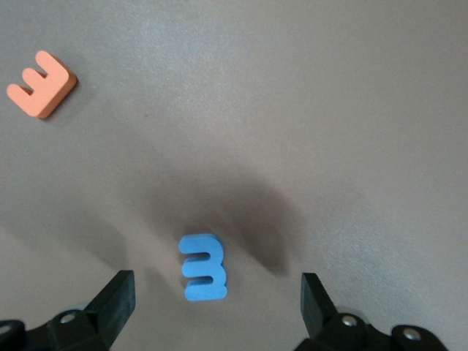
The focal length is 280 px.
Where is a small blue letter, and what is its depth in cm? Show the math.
Position in the image: (208, 288)
Endpoints: (199, 234), (207, 299)
Apparent span = √((207 − 199)² + (299 − 234)²) = 65 px
Actual span ≈ 3.8 cm
Distance = focal length × actual span / apparent span = 280 × 3.8 / 65 = 16.4 cm
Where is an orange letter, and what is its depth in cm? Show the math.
Position in the image: (51, 88)
Endpoints: (22, 108), (61, 63)
Apparent span = √((61 − 22)² + (108 − 63)²) = 60 px
Actual span ≈ 3.2 cm
Distance = focal length × actual span / apparent span = 280 × 3.2 / 60 = 14.9 cm
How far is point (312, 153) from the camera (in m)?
0.16
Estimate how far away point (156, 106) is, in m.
0.16
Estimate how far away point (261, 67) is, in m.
0.15
